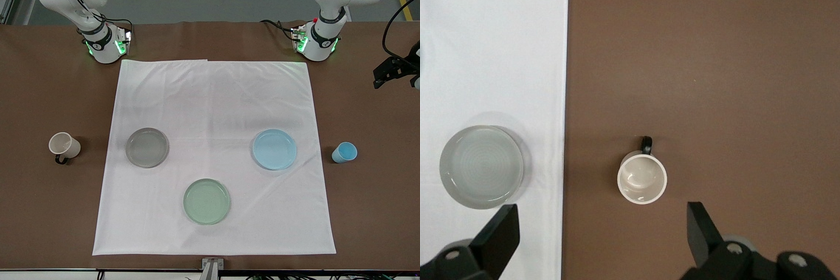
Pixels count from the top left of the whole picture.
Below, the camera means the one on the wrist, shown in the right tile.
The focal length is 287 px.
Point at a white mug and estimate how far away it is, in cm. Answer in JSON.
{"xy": [641, 177], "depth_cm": 62.8}
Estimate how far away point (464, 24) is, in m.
0.64
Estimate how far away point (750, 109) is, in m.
0.63
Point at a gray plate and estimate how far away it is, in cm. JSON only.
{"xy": [481, 167], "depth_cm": 63.7}
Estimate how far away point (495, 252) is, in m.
0.12
